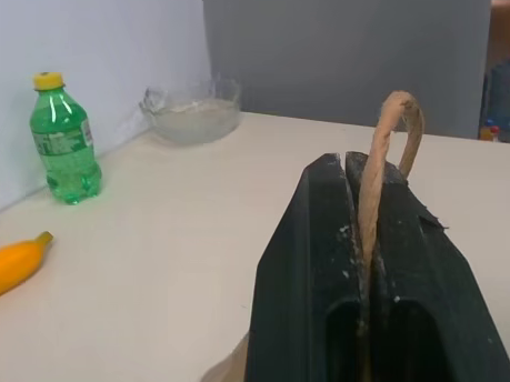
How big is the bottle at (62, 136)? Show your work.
True span ≈ 16.2 cm
Edges: (45, 73), (80, 200)
Span in pixels = √((80 - 45)² + (200 - 73)²) = 132 px
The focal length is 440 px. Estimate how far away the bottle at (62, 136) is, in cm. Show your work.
Depth = focal length · true span / span in pixels = 440 · 16.2 / 132 = 54.0 cm
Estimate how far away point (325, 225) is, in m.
0.067
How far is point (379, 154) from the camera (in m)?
0.077
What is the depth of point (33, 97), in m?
0.559
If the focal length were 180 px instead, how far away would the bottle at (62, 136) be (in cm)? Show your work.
Depth = focal length · true span / span in pixels = 180 · 16.2 / 132 = 22.1 cm
